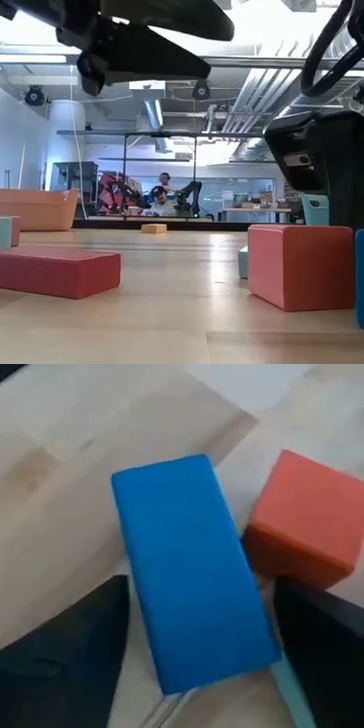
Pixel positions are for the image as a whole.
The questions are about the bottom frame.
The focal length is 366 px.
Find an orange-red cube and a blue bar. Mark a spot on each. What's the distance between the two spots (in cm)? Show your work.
Orange-red cube: at (312, 526), depth: about 9.6 cm
Blue bar: at (193, 588), depth: about 8.7 cm
Difference in the image plane: about 3.5 cm
Depth difference = 9.6 - 8.7 = 0.9 cm
Straight-line distance = sqrt(difference in the image plane^2 + depth difference^2) = sqrt(3.5^2 + 0.9^2) = 3.6 cm
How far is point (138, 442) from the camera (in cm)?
14.0
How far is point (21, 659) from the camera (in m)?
0.060
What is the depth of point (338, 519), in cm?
9.7
